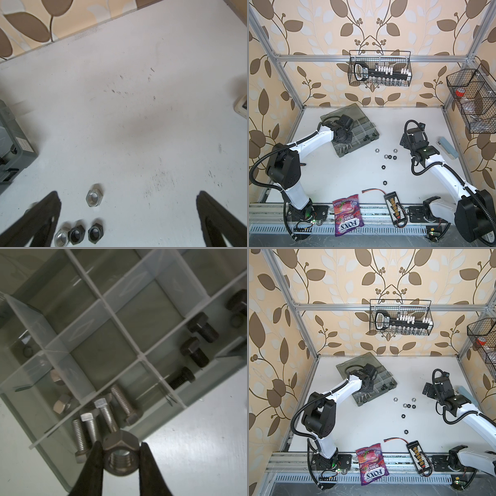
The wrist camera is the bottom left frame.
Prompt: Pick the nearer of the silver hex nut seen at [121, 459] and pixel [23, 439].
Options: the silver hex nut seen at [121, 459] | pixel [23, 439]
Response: the silver hex nut seen at [121, 459]

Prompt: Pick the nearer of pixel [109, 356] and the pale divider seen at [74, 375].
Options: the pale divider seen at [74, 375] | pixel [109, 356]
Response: the pale divider seen at [74, 375]

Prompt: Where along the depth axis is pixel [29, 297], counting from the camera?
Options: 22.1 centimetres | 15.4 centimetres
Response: 15.4 centimetres

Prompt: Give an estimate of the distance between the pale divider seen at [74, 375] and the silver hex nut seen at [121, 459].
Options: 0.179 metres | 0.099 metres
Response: 0.099 metres

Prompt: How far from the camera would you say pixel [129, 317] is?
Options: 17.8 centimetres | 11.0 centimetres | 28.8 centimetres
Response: 17.8 centimetres

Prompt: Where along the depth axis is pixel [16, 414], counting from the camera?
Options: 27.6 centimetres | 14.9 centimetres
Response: 14.9 centimetres

